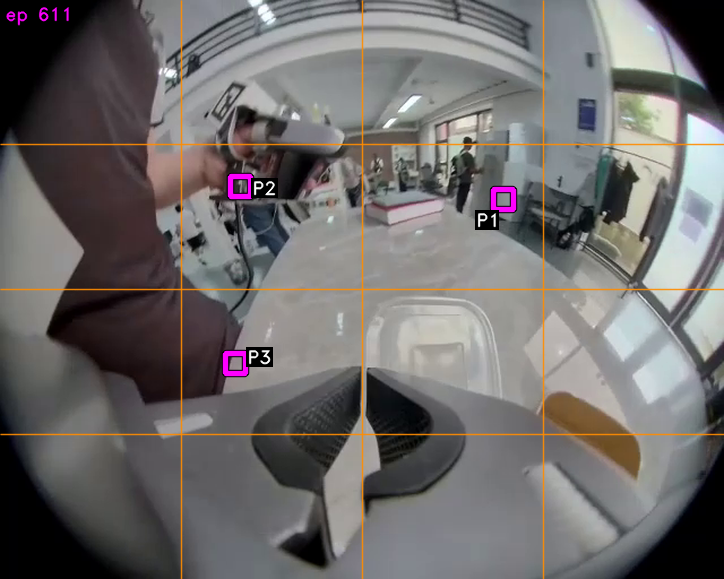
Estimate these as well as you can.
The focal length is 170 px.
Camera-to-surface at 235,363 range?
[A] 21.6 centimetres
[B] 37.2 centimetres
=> A
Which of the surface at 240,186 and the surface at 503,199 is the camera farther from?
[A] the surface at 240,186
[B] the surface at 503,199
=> B
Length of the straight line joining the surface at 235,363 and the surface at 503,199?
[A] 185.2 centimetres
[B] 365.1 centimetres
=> B
